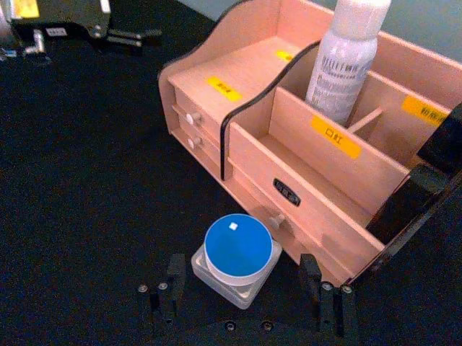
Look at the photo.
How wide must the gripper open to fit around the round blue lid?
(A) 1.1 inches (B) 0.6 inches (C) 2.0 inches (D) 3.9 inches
(C) 2.0 inches
